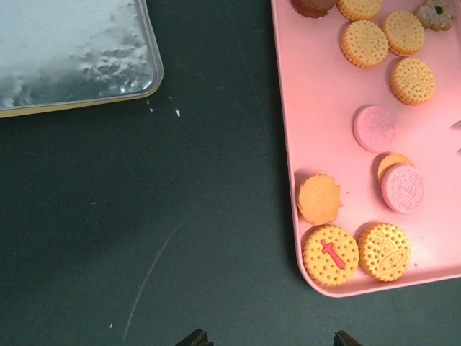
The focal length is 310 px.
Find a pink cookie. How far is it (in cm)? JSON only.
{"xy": [403, 185], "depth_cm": 27.9}
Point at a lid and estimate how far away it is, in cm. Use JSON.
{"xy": [57, 52], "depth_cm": 23.3}
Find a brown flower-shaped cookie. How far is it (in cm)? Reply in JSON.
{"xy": [435, 14], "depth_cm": 32.8}
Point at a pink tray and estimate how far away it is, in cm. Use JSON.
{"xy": [456, 228], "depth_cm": 29.8}
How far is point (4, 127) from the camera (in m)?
0.220
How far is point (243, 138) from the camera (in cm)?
26.2
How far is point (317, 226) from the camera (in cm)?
26.1
